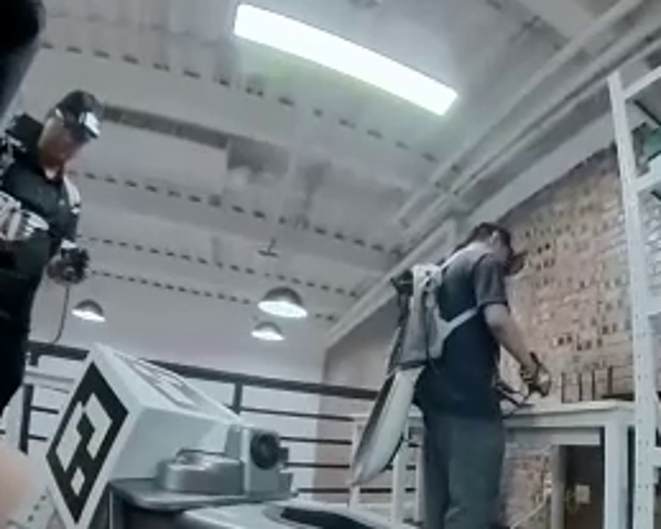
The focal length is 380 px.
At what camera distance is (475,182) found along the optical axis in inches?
112.41

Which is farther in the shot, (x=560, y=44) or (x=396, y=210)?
(x=396, y=210)

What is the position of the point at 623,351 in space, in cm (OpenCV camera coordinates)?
(127.0, 33.7, 134.2)

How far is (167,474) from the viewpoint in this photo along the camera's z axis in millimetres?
149

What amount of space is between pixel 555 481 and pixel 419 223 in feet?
8.67

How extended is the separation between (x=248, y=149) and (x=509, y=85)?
2.04m

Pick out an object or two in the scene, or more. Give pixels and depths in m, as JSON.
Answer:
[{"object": "table", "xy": [578, 417], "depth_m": 0.939}]

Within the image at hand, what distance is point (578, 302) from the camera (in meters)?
1.73

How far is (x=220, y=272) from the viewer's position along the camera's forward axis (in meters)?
5.52

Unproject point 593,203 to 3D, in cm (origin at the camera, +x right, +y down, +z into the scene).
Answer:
(138.1, -42.0, 183.8)

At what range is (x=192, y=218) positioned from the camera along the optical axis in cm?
420.3

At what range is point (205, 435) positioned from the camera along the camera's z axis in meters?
0.18

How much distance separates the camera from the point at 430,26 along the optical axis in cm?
209.4

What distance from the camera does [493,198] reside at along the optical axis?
2962 millimetres

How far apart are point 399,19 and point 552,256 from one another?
1.61m

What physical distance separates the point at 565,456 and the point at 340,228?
3231 mm

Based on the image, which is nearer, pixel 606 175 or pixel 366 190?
pixel 606 175
